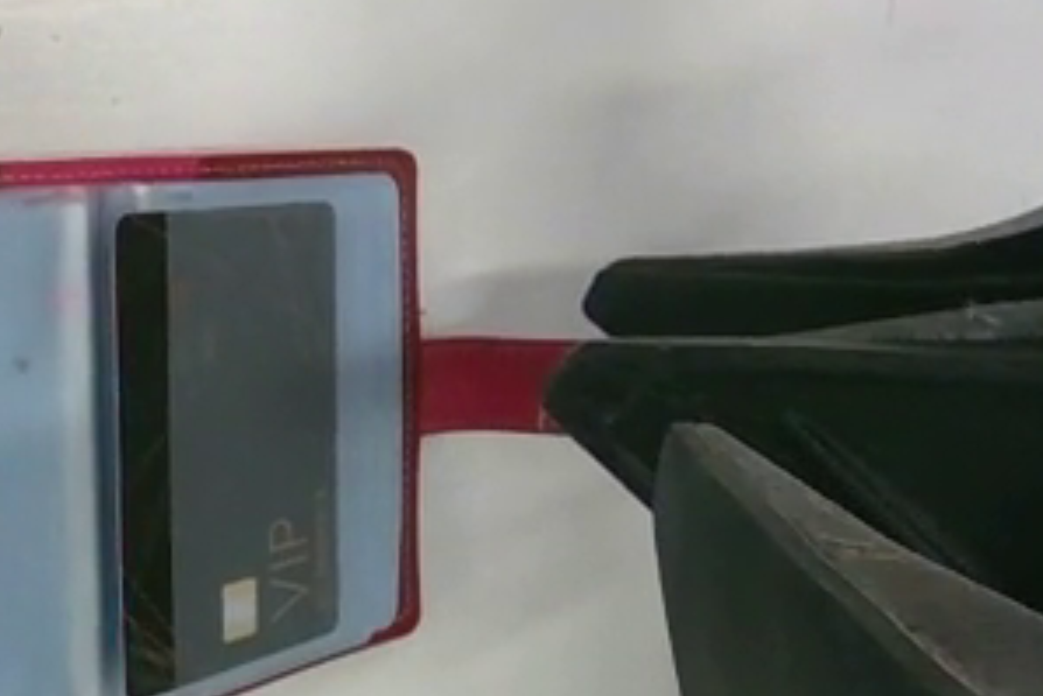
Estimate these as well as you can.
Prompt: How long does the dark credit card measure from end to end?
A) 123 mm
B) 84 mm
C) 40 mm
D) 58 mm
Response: B)

